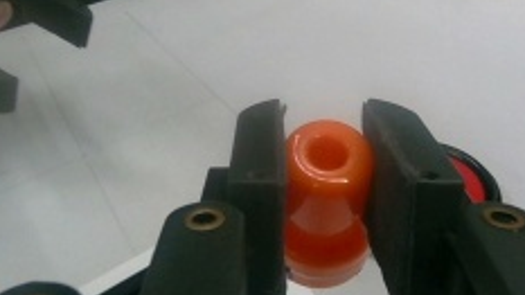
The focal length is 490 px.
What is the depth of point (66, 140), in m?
0.313
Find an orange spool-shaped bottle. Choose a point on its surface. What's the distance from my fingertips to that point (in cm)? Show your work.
Where the fingertips would meet: pixel (319, 151), depth ≈ 11.2 cm
Orange spool-shaped bottle: pixel (330, 152), depth ≈ 9.6 cm
Ahead = object depth - fingertip depth = 9.6 - 11.2 = -1.6 cm
Right of the fingertips ≈ 0.1 cm
Down from the fingertips ≈ -0.1 cm
Distance = √(ahead² + right² + down²) = √((-1.6)² + 0.1² + (-0.1)²) = 1.6 cm
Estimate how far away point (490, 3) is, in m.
0.388
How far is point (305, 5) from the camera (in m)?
0.432
